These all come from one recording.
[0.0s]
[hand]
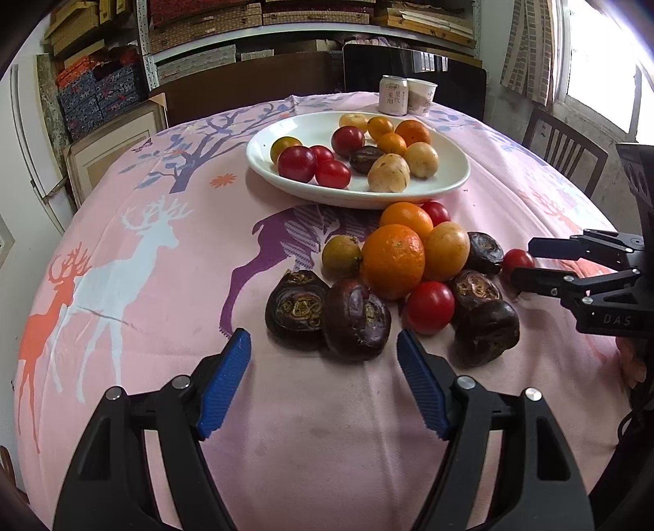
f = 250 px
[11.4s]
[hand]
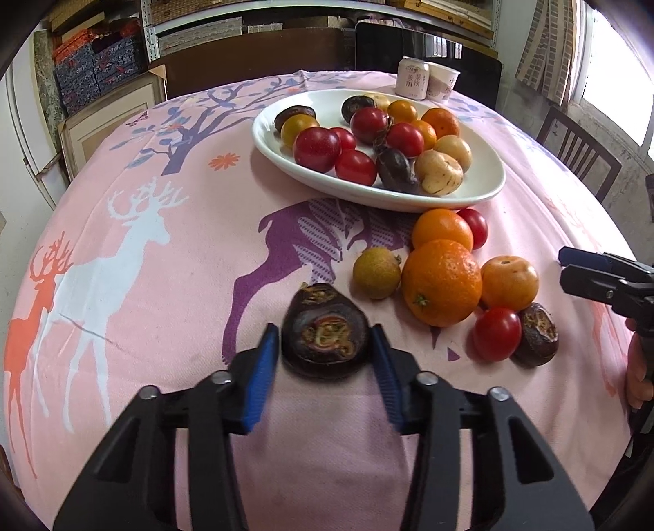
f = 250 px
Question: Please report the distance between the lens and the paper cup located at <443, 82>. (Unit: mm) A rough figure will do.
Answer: 364

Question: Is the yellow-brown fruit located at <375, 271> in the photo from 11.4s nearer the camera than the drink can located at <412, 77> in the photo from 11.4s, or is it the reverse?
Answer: yellow-brown fruit

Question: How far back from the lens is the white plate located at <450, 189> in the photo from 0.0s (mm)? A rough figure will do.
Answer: 188

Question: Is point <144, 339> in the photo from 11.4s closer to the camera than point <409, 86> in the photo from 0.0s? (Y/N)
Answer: Y

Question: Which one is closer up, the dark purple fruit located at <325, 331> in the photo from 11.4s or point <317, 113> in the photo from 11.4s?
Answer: dark purple fruit located at <325, 331> in the photo from 11.4s

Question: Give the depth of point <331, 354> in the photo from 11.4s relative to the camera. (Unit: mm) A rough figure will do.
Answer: 105

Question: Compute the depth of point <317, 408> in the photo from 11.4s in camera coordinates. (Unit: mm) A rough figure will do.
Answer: 105

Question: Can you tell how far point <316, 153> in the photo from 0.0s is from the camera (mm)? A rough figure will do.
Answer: 240

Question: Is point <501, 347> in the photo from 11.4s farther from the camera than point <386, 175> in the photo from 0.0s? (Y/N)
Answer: N

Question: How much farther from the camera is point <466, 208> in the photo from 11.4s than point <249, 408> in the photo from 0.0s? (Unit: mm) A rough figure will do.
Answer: 43

